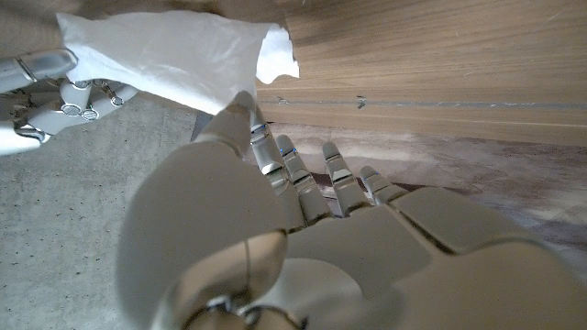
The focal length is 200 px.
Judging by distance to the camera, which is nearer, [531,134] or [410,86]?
[410,86]

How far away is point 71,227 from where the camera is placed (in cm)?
66.2

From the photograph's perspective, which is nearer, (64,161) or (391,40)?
(391,40)

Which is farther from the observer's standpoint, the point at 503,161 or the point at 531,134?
the point at 503,161

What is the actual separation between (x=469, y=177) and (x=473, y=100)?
287 millimetres

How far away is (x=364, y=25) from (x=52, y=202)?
0.92 m

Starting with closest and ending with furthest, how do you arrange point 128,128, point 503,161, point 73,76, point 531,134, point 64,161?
point 73,76, point 531,134, point 503,161, point 64,161, point 128,128

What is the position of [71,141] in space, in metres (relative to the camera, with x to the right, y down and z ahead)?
(-0.674, -0.082, 0.631)

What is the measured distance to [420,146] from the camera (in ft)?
1.75

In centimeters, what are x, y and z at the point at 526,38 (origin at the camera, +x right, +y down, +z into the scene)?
(17.2, -8.7, 14.7)

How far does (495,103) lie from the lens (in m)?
0.27

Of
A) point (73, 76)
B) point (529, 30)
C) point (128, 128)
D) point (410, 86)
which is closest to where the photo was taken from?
point (529, 30)

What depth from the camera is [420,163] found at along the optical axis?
0.53 metres

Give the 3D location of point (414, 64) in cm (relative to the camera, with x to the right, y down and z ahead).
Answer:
(12.7, -9.9, 20.7)

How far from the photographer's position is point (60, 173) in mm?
623

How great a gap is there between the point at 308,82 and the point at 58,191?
820 mm

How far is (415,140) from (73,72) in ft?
2.11

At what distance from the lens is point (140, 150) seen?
2.618 feet

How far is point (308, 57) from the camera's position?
0.756ft

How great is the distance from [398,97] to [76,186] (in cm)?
93.0

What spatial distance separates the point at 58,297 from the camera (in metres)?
0.66

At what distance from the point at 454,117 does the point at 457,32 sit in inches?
10.39

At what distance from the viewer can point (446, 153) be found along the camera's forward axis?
0.50 metres
